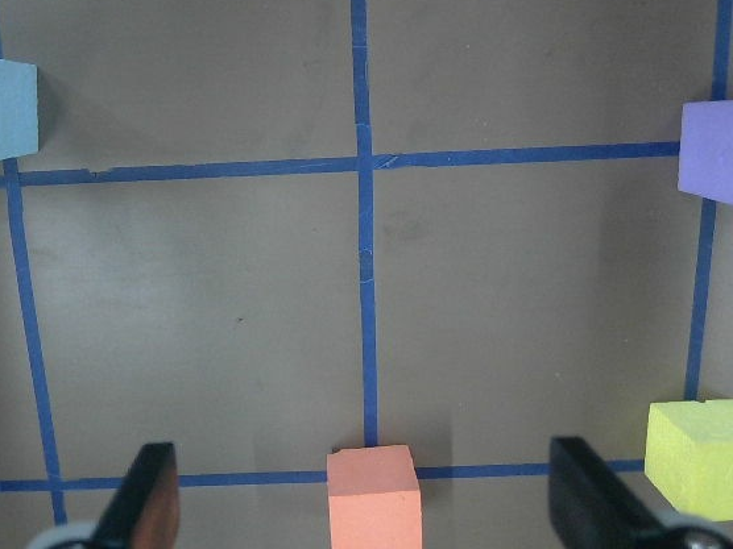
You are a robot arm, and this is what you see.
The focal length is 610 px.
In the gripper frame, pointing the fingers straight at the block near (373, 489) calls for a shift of 3 cm to the right and 14 cm down.
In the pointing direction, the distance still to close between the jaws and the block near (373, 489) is 24 cm.
